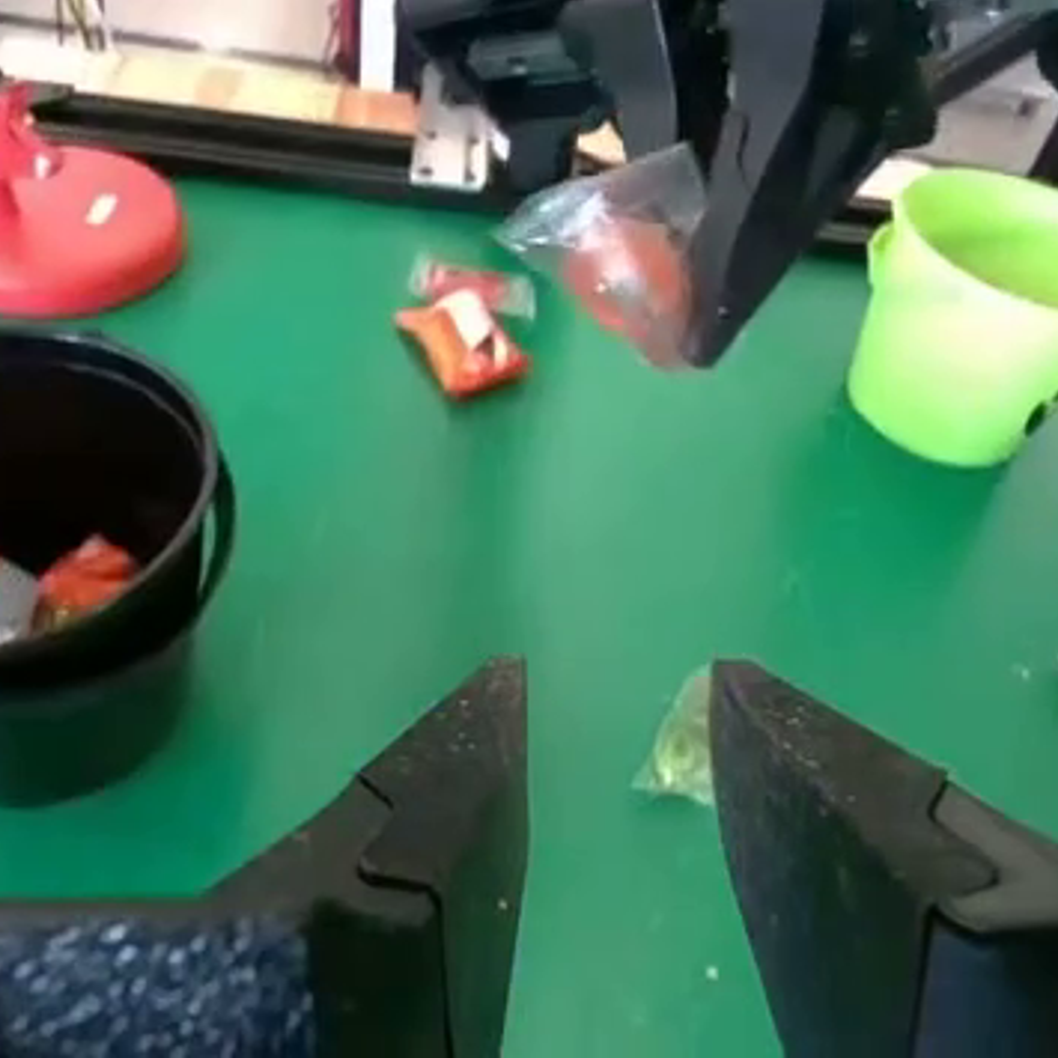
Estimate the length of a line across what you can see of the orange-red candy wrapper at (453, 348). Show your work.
Real size: about 4.7 cm
Endpoints: (429, 365), (496, 319)
Apparent size = sqrt((496 - 429)^2 + (365 - 319)^2) = 81 px
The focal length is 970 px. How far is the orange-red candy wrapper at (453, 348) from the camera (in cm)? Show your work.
Distance = focal length * real size / apparent size = 970 * 4.7 / 81 = 56.3 cm
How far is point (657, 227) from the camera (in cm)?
20.0
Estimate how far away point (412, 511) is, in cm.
46.7
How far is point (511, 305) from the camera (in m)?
0.59
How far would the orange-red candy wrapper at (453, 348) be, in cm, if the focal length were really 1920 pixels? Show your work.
Distance = focal length * real size / apparent size = 1920 * 4.7 / 81 = 111.4 cm
